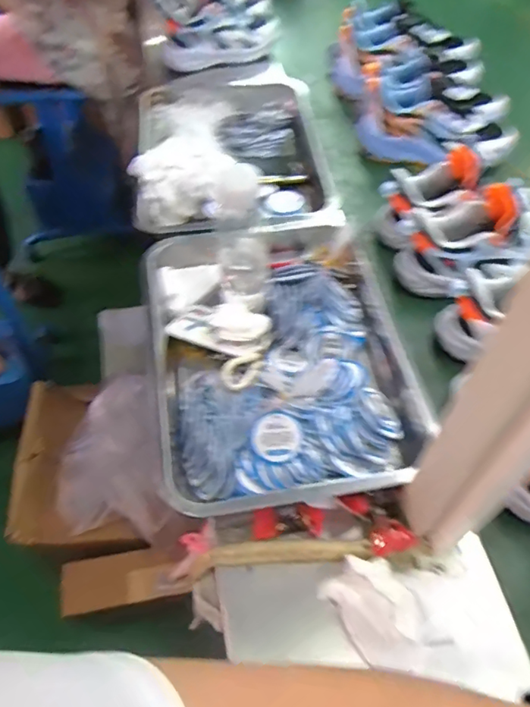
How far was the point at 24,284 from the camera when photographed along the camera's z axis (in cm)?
155.3

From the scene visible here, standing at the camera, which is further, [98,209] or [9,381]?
[98,209]

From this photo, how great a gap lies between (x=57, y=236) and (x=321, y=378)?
1358mm

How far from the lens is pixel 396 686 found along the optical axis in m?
0.305

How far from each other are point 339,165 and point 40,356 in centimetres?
89.0

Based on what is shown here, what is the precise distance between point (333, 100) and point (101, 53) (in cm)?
65.1

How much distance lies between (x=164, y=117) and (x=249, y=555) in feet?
2.173

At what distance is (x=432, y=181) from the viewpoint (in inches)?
28.18

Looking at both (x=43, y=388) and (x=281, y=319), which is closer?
(x=281, y=319)

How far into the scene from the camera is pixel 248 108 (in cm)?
86.9

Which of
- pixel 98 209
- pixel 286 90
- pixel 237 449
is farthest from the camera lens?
pixel 98 209

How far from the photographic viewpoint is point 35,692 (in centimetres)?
19.8

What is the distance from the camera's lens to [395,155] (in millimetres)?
848

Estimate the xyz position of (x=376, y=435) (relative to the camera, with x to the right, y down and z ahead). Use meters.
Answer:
(0.108, 0.079, 0.513)

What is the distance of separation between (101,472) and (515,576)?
0.708 m

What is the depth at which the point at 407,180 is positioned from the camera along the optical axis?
70.2 cm

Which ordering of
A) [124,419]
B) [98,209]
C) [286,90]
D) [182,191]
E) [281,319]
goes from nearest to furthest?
1. [281,319]
2. [182,191]
3. [286,90]
4. [124,419]
5. [98,209]

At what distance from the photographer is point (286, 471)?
0.493 m

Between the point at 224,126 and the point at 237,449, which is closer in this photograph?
the point at 237,449

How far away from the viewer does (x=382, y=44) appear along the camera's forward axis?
0.904 metres

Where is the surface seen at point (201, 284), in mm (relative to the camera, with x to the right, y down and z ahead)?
(-78, -85, 658)

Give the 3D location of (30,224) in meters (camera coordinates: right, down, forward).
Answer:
(-0.700, -0.386, 1.625)

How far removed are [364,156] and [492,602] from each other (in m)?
0.670
